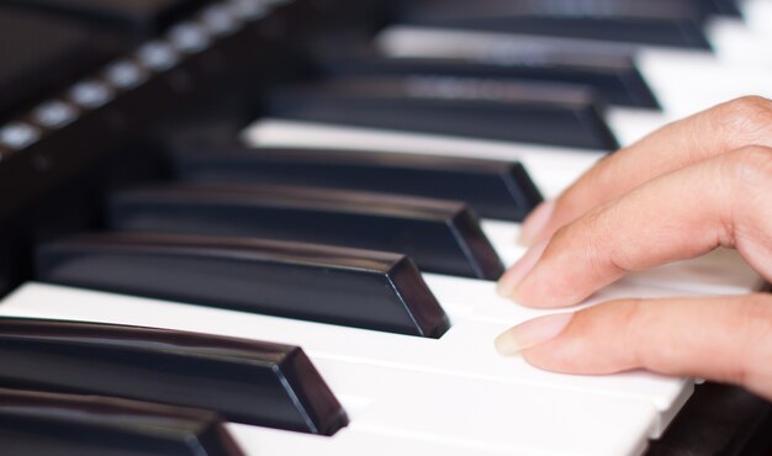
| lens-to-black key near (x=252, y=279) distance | 0.418 m |
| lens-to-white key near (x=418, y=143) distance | 0.499 m |
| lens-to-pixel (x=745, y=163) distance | 0.388 m |
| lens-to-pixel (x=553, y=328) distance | 0.393 m |
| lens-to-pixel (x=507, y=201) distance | 0.455 m |
